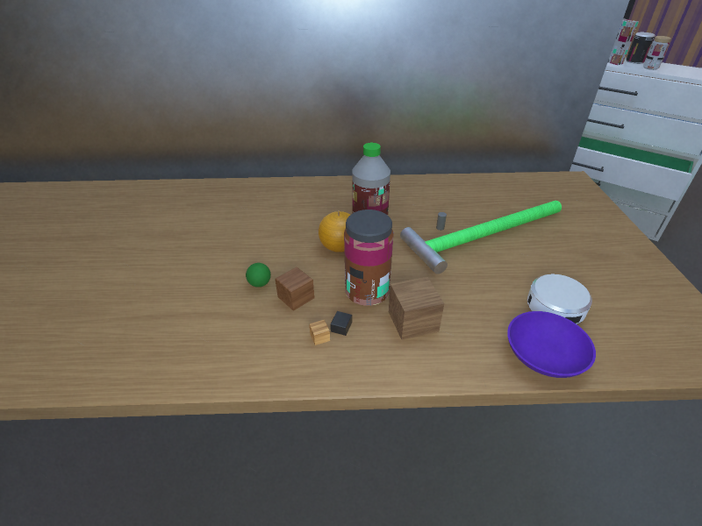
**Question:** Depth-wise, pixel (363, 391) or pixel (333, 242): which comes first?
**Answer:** pixel (363, 391)

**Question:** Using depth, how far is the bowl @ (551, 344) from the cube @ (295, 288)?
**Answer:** 37.3 cm

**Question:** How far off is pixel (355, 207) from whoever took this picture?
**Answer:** 80.2 cm

